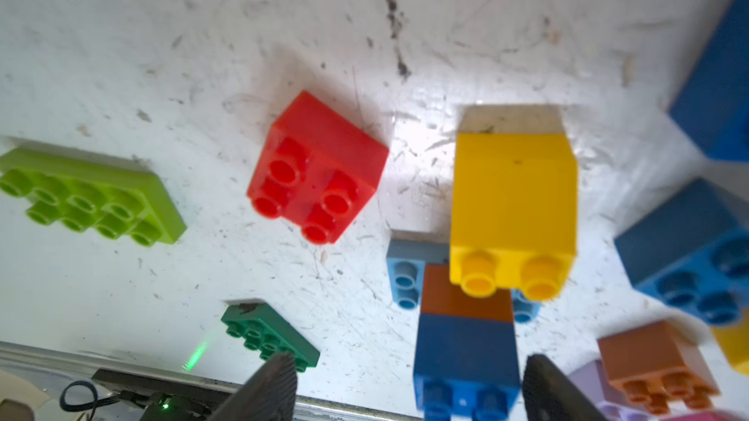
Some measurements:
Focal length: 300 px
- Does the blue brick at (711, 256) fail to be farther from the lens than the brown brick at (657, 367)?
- yes
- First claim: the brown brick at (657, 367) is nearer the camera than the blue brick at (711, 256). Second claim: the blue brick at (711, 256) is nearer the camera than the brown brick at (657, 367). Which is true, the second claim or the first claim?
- the second claim
